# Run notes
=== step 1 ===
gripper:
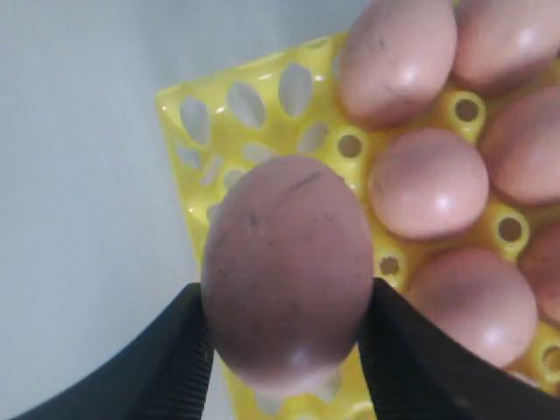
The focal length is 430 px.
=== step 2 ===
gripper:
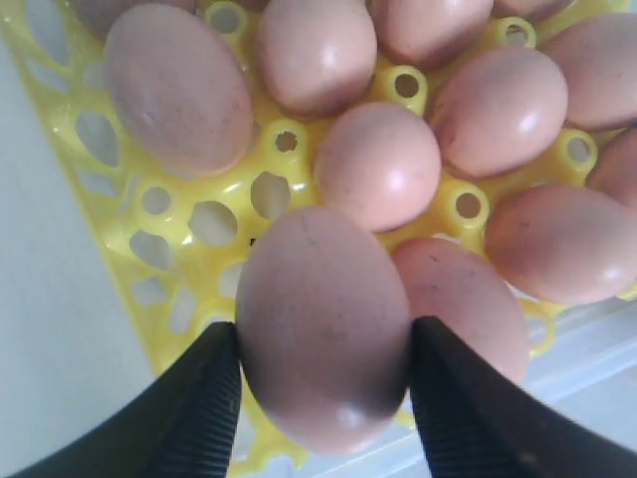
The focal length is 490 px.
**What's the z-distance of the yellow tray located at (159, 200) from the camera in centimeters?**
17.1 centimetres

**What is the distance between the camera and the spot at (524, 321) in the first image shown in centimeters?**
14.0 centimetres

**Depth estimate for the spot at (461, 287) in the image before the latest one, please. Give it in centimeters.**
14.4 centimetres

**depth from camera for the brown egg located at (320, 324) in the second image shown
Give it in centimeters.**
10.1 centimetres

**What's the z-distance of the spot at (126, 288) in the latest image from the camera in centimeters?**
18.1 centimetres

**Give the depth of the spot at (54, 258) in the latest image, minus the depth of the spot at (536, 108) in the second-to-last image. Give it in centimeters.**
5.3 centimetres

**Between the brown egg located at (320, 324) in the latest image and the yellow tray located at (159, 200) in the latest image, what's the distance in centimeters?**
9.3 centimetres

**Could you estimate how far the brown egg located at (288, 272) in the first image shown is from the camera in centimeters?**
9.5 centimetres

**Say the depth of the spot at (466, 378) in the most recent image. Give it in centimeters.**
8.7 centimetres

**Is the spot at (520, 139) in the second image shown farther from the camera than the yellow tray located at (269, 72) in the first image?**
no

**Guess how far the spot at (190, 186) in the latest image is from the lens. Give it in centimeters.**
17.2 centimetres

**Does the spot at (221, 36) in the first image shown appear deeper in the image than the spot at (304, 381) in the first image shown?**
yes

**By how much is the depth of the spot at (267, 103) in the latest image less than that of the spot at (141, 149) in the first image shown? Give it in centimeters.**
4.9 centimetres

